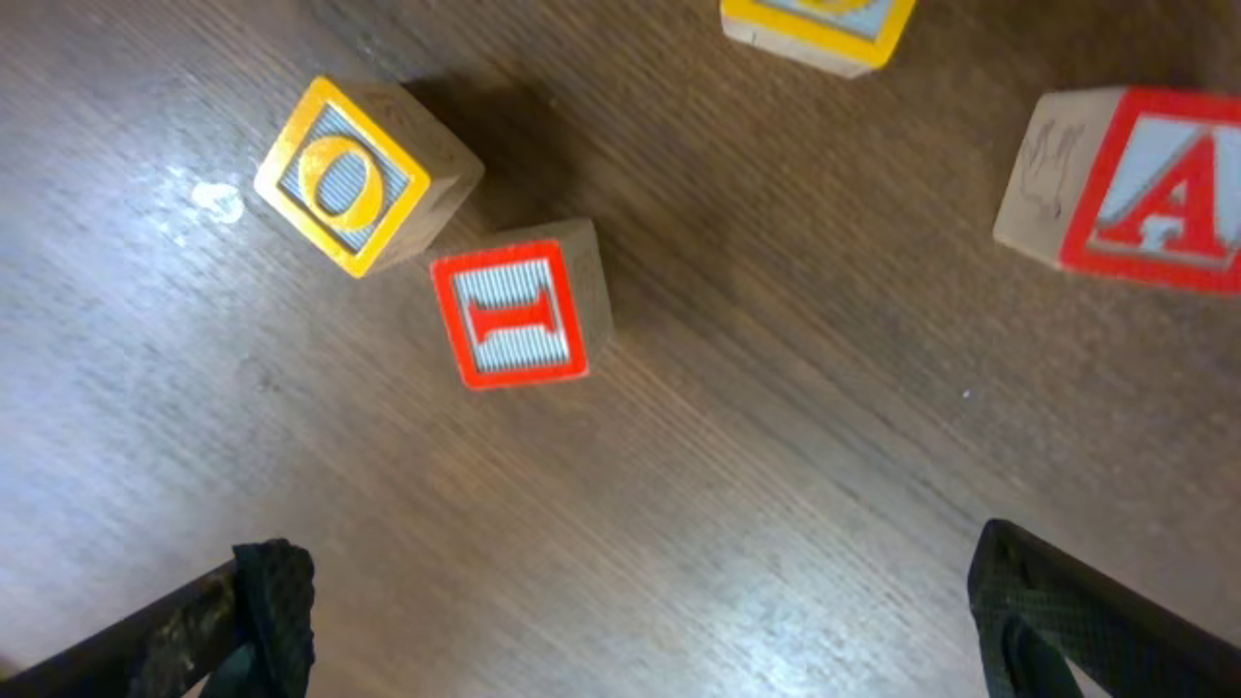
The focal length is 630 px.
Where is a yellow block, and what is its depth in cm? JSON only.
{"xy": [369, 175], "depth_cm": 12.8}
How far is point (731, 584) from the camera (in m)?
0.183
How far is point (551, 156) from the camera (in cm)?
15.1
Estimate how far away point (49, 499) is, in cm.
22.4
